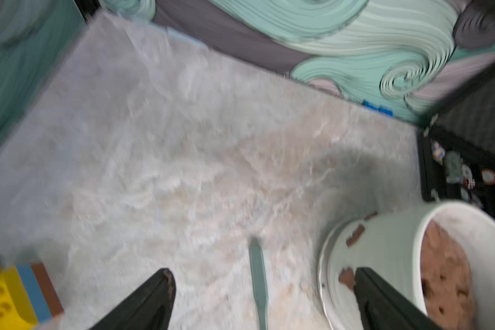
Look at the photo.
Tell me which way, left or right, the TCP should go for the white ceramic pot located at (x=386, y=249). right
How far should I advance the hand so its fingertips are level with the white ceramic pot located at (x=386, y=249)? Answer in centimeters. Roughly 9.5 cm.
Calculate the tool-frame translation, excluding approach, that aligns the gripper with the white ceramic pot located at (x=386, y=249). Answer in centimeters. 14.3 cm to the right; 9.1 cm down.
